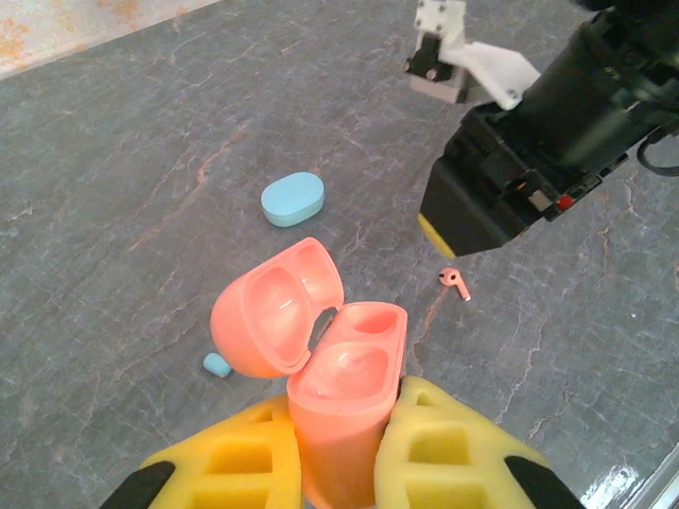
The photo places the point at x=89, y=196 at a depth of sixteen inches.
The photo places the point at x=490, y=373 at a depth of thirteen inches.
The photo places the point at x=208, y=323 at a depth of thirteen inches.
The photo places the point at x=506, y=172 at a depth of eight inches.
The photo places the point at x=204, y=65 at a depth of twenty inches.
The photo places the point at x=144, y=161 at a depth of seventeen inches.
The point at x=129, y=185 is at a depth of sixteen inches.
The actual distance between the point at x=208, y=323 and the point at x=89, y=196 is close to seven inches.
